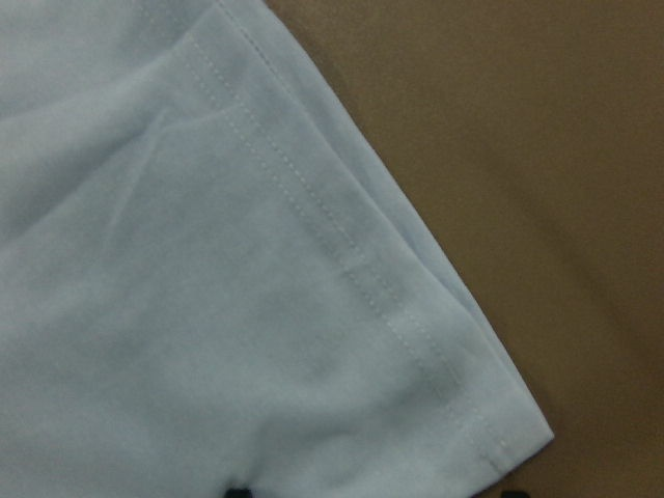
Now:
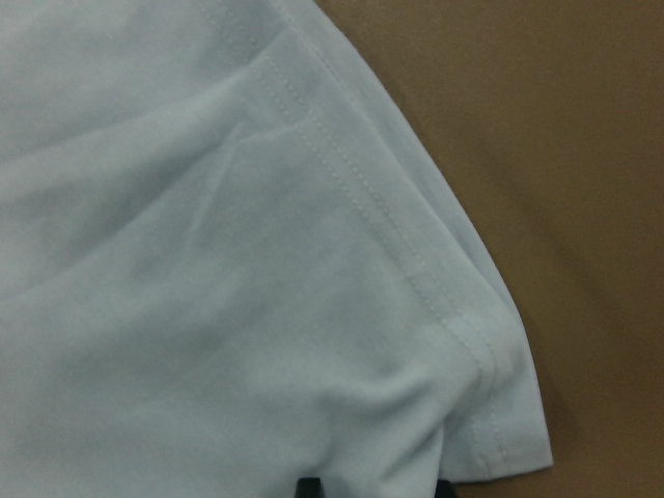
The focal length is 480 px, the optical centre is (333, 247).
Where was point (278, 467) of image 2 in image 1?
[203, 480]
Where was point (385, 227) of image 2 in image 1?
[320, 222]
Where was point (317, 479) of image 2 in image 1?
[247, 491]
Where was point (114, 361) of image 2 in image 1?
[26, 367]
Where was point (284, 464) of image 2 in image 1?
[209, 477]
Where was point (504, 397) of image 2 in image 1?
[445, 403]
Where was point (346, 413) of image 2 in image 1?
[275, 421]
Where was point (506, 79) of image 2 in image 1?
[449, 66]
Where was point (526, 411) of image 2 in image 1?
[467, 417]
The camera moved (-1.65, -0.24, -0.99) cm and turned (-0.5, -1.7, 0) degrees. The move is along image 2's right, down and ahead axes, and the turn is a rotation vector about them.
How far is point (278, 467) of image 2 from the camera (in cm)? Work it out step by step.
In image 1: (203, 480)
Lens distortion: small
With the camera's turn undone = (203, 480) rotated by (0.5, 1.7, 0) degrees = (219, 473)
Disparity in x = 219 - 278 = -59 px
Pixels from centre = 219 - 333 = -114 px
Depth = (focal length · move right - pixels from centre · move ahead) / disparity = (480 · (-1.65) - (-114) · (-0.99)) / (-59) = (-792 - 112.86) / (-59) = -904.86 / (-59) = 15.3 cm
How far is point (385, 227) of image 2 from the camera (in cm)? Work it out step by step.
In image 1: (320, 222)
Lens distortion: small
With the camera's turn undone = (320, 222) rotated by (0.5, 1.7, 0) degrees = (334, 218)
Disparity in x = 334 - 385 = -51 px
Pixels from centre = 334 - 333 = 1 px
Depth = (focal length · move right - pixels from centre · move ahead) / disparity = (480 · (-1.65) - 1 · (-0.99)) / (-51) = (-792 - (-0.99)) / (-51) = -791.01 / (-51) = 15.5 cm
